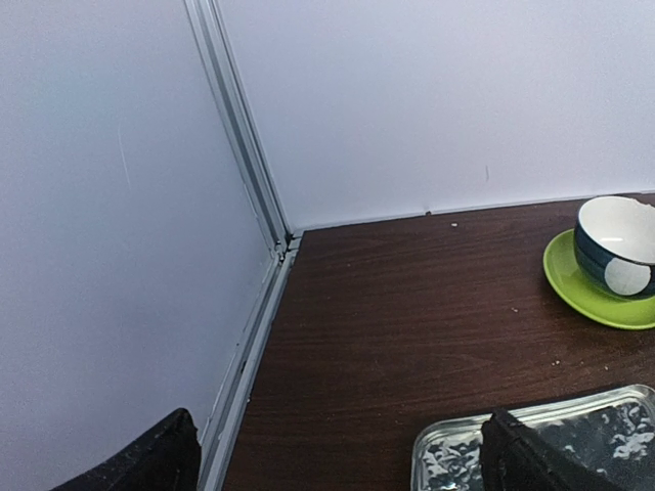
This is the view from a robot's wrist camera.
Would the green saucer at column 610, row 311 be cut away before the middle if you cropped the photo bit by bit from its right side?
Yes

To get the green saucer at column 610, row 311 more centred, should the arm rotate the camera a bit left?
No

